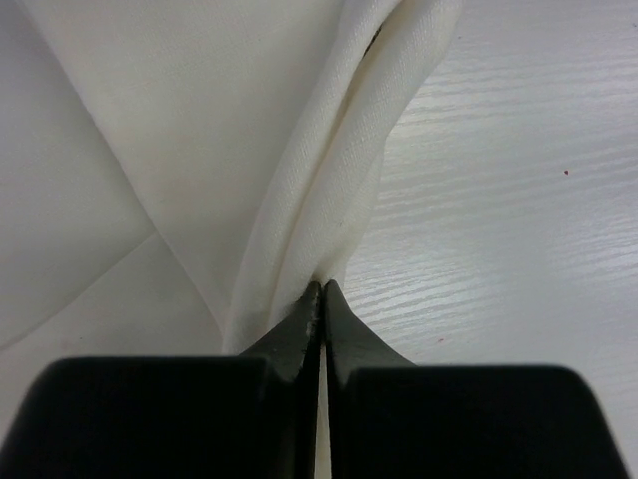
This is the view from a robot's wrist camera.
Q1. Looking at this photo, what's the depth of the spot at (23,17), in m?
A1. 0.147 m.

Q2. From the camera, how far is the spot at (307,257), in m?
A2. 0.159 m.

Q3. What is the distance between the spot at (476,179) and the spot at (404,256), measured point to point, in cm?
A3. 4.7 cm.

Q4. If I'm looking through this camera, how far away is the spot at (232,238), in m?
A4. 0.165 m.

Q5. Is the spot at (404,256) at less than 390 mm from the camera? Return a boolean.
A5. True

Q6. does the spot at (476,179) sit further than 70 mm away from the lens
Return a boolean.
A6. True

